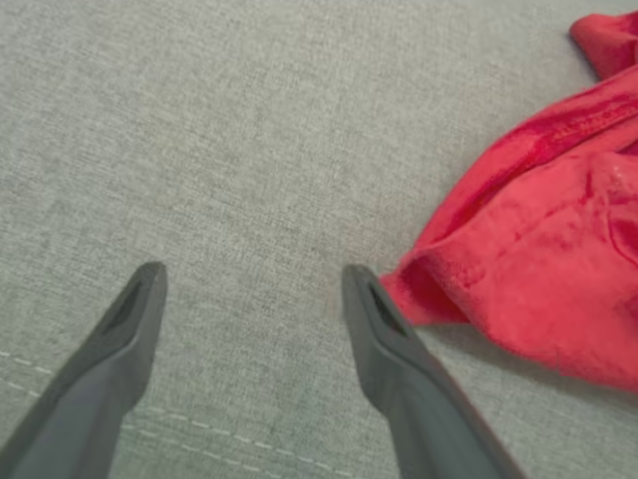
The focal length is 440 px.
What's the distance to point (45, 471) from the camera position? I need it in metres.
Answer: approximately 0.054 metres
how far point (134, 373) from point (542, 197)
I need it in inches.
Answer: approximately 5.6 inches
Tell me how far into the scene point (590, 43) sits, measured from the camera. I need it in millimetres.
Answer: approximately 249 millimetres
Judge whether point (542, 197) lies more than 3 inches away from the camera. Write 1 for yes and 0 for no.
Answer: 1
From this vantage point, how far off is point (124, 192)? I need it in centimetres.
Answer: approximately 12.6 centimetres
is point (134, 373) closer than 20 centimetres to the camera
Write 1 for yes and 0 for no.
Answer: 1
